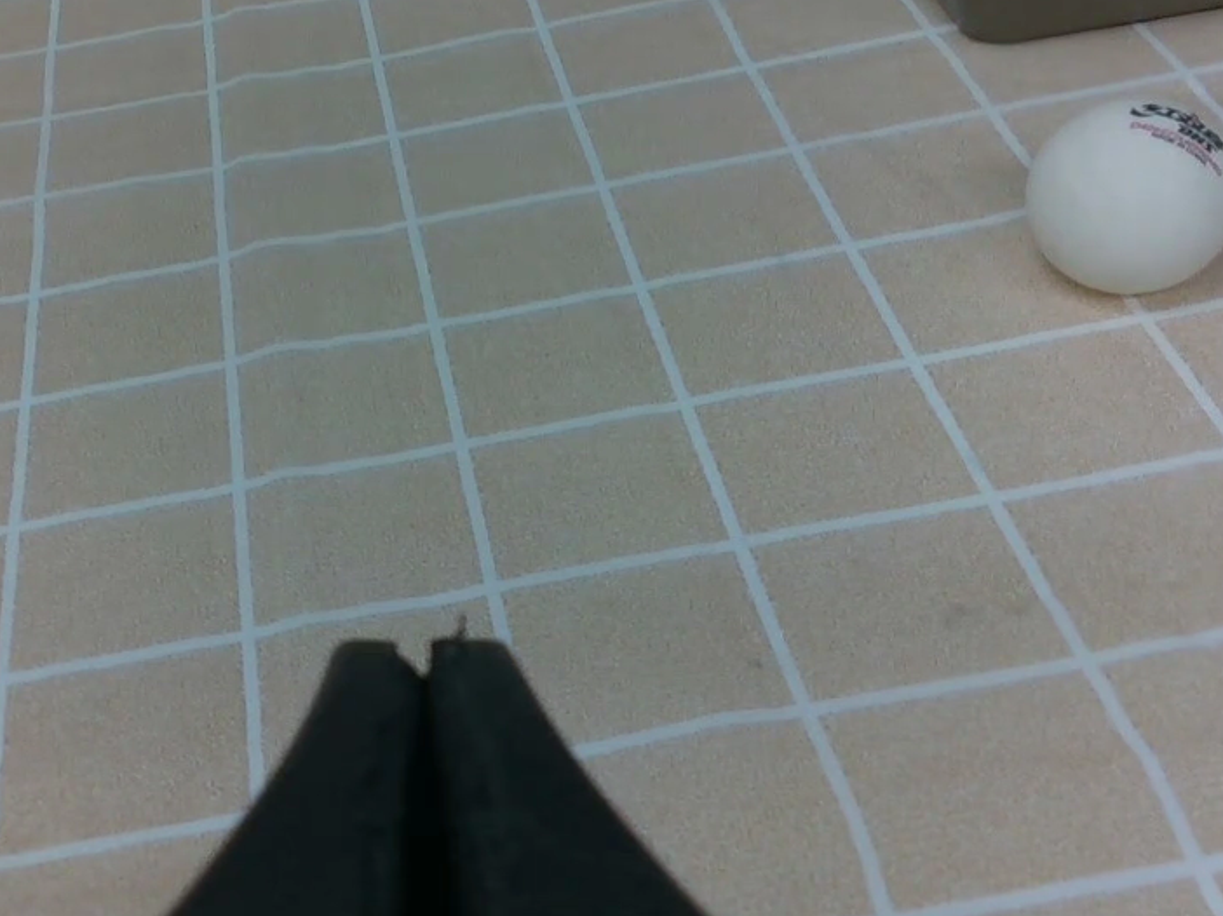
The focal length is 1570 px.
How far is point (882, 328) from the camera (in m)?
0.321
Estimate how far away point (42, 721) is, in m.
0.281
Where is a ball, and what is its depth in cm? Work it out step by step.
Pixel: (1129, 185)
Endpoints: (1132, 100), (1132, 295)
Size in the image = 295 - 100 = 195 px
Actual size ≈ 3.8 cm
Depth = focal length × actual size / size in the image = 1570 × 3.8 / 195 = 30.6 cm
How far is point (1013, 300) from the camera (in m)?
0.322
